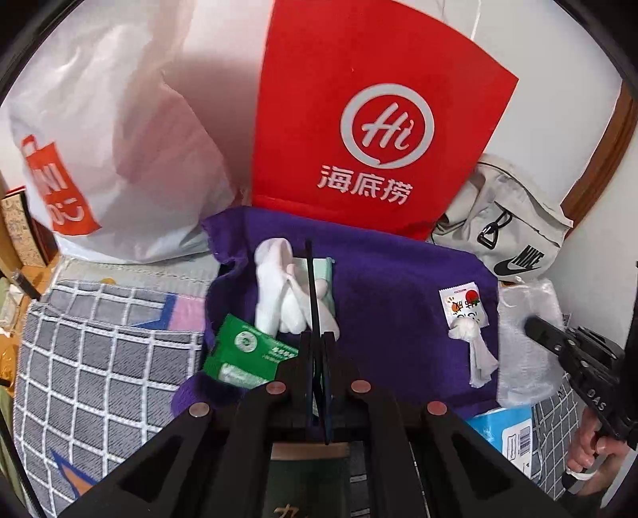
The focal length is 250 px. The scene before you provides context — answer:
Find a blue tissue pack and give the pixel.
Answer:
(507, 430)

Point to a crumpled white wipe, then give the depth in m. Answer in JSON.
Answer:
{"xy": [476, 351], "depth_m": 0.230}

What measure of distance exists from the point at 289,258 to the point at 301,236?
0.059m

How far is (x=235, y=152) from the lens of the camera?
28.3 centimetres

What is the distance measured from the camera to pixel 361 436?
0.068 meters

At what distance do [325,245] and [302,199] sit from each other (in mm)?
57

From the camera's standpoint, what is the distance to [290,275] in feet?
0.620

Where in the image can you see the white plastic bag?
(111, 139)

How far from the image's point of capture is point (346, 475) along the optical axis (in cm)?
11.3

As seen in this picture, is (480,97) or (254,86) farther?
(254,86)

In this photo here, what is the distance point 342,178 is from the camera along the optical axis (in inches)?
8.78

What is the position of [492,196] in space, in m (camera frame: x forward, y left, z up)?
(0.252, -0.239, 0.108)

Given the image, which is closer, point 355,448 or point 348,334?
point 355,448

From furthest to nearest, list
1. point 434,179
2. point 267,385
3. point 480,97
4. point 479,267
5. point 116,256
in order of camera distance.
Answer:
point 479,267
point 434,179
point 116,256
point 480,97
point 267,385

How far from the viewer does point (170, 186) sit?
15.9 cm

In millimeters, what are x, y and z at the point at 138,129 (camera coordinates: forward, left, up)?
(103, 111, 93)

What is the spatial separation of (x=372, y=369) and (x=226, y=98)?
34.6 cm

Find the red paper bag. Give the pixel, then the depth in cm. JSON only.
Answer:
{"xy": [359, 119], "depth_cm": 17.2}

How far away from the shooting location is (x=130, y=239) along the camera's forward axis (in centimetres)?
16.9

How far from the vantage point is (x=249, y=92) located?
8.92 inches

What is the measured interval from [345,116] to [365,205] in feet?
0.334
